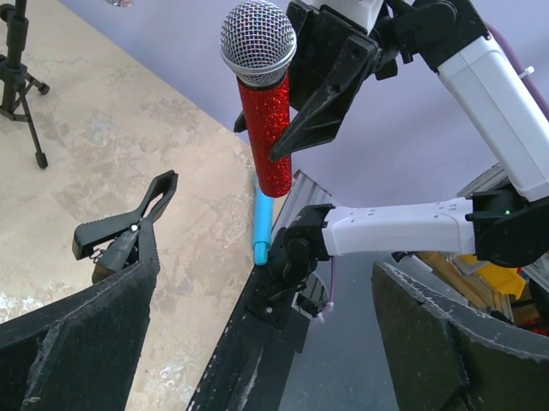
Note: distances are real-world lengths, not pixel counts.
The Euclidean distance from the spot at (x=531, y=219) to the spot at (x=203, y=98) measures 660 mm.
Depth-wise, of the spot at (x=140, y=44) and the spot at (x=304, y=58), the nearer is the spot at (x=304, y=58).
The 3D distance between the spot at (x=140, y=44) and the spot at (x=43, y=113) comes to 296 mm.
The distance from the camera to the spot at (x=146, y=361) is 443 mm.
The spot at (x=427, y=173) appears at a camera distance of 766 mm.
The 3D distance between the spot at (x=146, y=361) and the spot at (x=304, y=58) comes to 385 mm.
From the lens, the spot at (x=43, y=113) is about 575 mm away.
